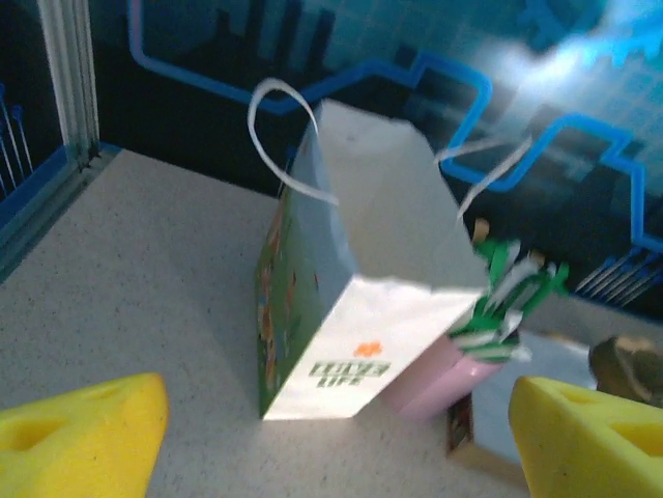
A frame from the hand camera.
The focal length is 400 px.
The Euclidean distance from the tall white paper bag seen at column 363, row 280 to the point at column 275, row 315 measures 0.19 meters.
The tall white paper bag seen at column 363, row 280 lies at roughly 0.26 meters from the camera.
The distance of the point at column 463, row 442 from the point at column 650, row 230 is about 0.52 meters.
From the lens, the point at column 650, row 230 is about 0.68 meters away.
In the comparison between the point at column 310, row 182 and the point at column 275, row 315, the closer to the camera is the point at column 310, row 182.
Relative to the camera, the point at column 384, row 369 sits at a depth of 0.38 meters.
